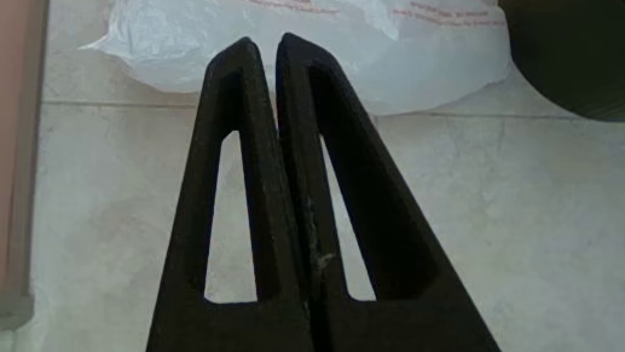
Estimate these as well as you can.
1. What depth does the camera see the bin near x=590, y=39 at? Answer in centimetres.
It's about 62 cm away.
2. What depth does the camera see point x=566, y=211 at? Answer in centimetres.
It's about 74 cm away.
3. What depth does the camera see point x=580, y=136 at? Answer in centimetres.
It's about 75 cm away.
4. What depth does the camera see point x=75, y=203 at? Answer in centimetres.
It's about 66 cm away.
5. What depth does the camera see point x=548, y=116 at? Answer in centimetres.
It's about 75 cm away.
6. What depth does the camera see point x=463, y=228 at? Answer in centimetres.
It's about 72 cm away.
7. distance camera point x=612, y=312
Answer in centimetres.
Its depth is about 73 cm.
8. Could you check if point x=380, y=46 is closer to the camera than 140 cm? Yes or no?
yes
